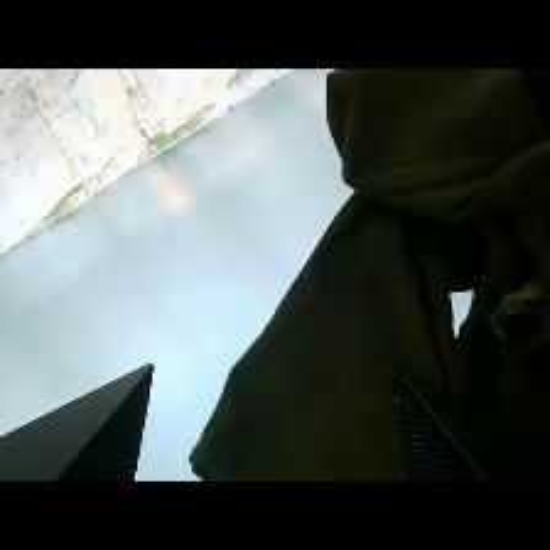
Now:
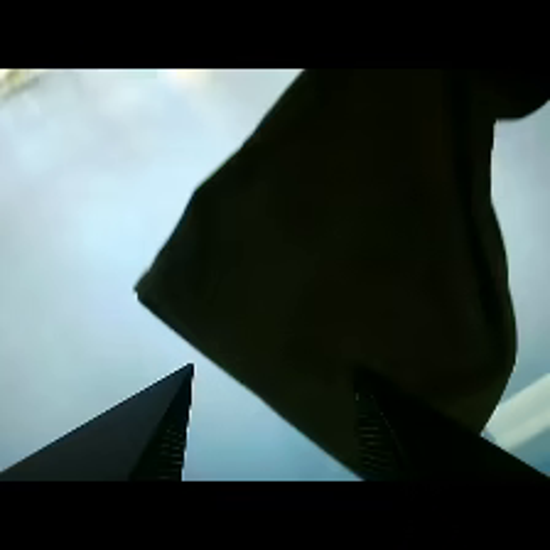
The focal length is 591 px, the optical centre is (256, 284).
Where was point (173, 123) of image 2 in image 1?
[199, 297]
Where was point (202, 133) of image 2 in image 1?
[222, 304]
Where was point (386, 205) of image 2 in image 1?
[369, 355]
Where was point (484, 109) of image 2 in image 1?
[441, 278]
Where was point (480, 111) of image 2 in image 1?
[437, 280]
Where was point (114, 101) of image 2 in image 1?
[154, 282]
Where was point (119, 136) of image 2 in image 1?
[157, 308]
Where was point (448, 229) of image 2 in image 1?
[421, 373]
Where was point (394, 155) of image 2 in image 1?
[372, 316]
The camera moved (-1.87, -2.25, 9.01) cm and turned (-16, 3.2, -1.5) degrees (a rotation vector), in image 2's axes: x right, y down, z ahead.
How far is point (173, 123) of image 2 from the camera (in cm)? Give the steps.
Match in image 1: (199, 297)
Lens distortion: small
With the camera's turn undone = (199, 297) rotated by (16, -3.2, 1.5) degrees = (165, 126)
Shift in x = 165 - 173 = -8 px, too small to triangulate
Depth ≈ 39.6 cm
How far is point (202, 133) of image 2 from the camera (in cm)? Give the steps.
Match in image 1: (222, 304)
Lens distortion: small
With the camera's turn undone = (222, 304) rotated by (16, -3.2, 1.5) degrees = (189, 134)
Shift in x = 189 - 202 = -13 px
Pixels from centre = 189 - 256 = -67 px
Depth = (focal length · move right - pixels from centre · move ahead) / shift = (591 · (-1.87) - (-67) · 9.01) / (-13) = (-1105.17 - (-603.67)) / (-13) = -501.5 / (-13) = 38.6 cm
